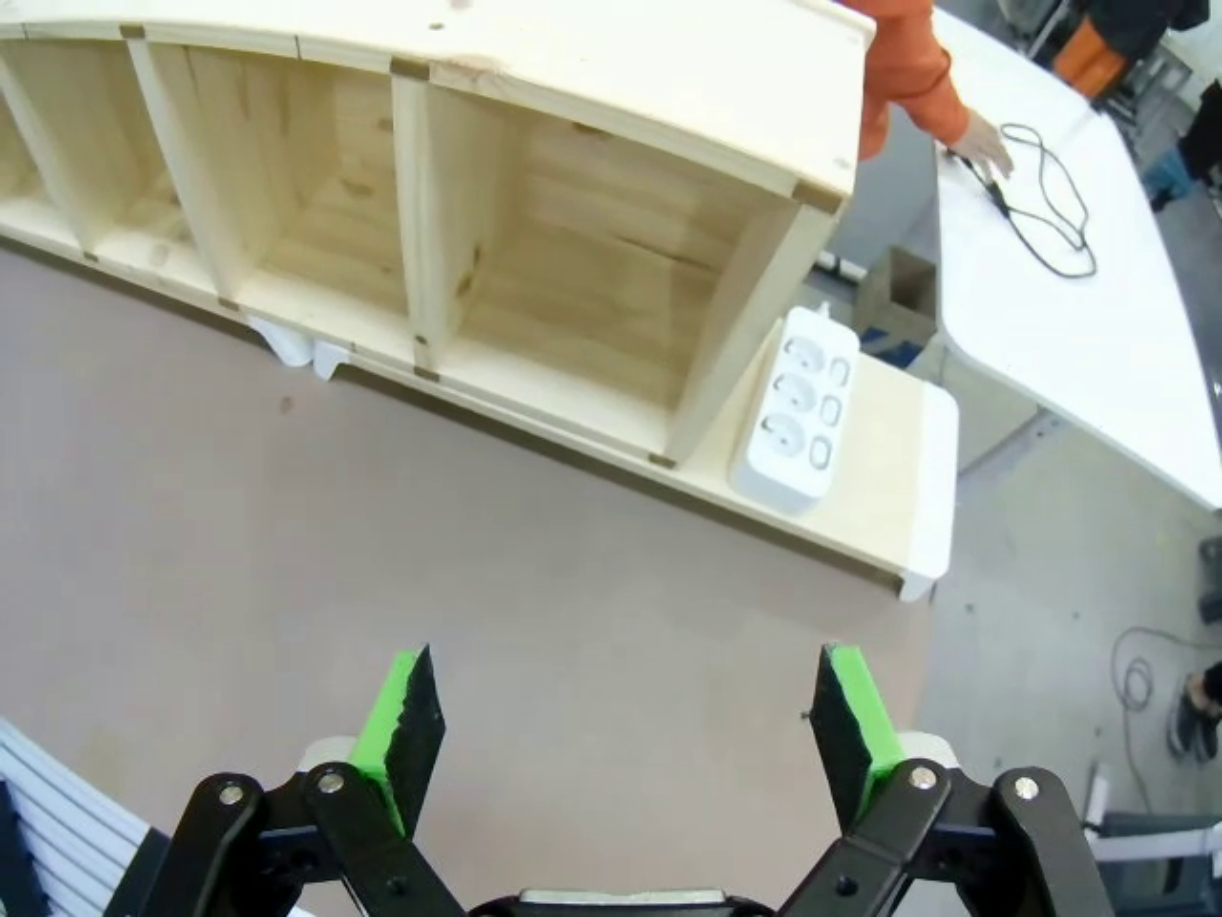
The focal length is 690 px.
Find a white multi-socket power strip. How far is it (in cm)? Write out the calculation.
Pixel: (804, 407)
Edge pixels: (758, 395), (844, 427)
Apparent size = √((844 − 758)² + (427 − 395)²) = 92 px
Actual size ≈ 7.4 cm
Depth = focal length × actual size / apparent size = 690 × 7.4 / 92 = 55.5 cm
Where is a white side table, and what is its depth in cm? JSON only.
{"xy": [1089, 363], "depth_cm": 80.1}
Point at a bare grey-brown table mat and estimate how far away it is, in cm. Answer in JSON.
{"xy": [478, 566], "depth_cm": 51.8}
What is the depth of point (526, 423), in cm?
52.3
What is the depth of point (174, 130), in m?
0.336
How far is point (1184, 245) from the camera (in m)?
2.807
